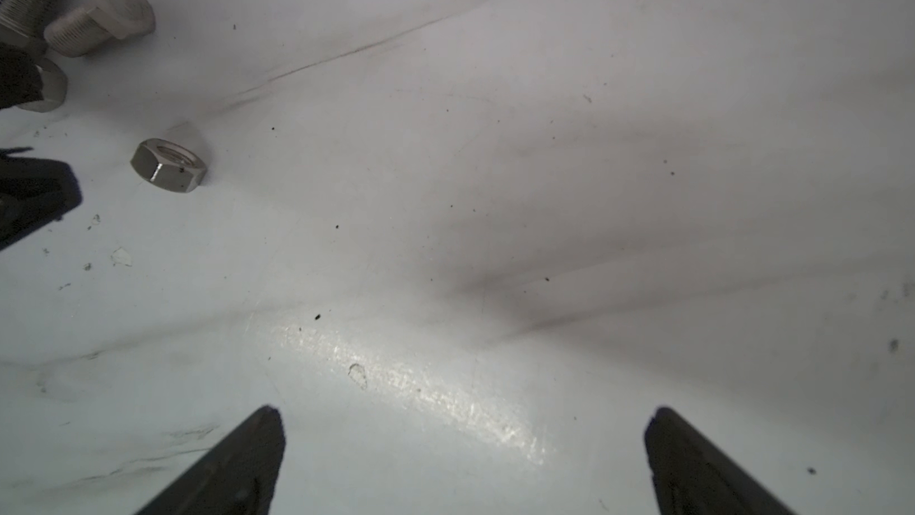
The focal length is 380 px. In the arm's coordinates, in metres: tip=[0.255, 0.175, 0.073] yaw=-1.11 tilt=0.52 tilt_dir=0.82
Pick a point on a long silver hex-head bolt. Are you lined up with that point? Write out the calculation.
Long silver hex-head bolt: at (114, 13)
Going straight down, the gripper lands at: (488, 348)
Offset right in the picture ~ -0.164 m
Offset up in the picture ~ 0.137 m
Picture right, in the arm's axes = (cos(yaw), sin(yaw)) = (cos(-1.11), sin(-1.11)) = (0.445, -0.896)
Picture up, in the arm's axes = (-sin(yaw), cos(yaw)) = (0.896, 0.445)
Move = offset right * picture right + offset up * picture up = -0.164 * (0.445, -0.896) + 0.137 * (0.896, 0.445) = (0.050, 0.208) m
Target = tip + move = (0.255, 0.175) + (0.050, 0.208) = (0.305, 0.383) m
Distance to move = sqrt(0.050**2 + 0.208**2) = 0.214 m
Lined up (within 0.02 m)? 0.214 >= 0.02, so no
